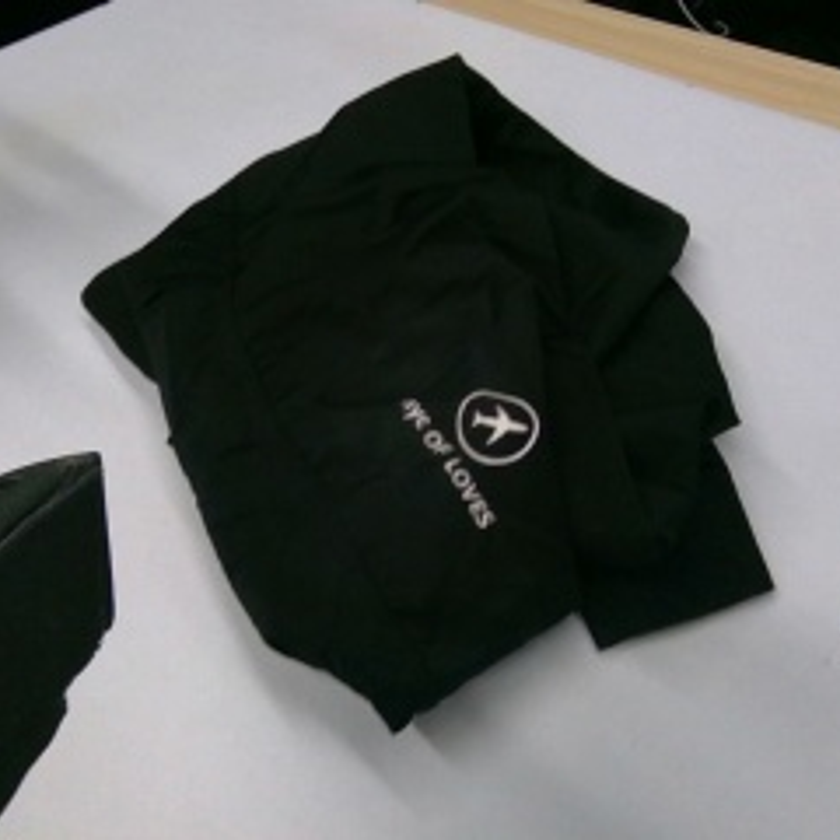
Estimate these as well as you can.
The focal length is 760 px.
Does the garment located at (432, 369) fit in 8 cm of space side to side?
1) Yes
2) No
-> 2) No
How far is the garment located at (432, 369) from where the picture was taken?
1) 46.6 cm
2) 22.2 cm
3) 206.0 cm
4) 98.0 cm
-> 2) 22.2 cm
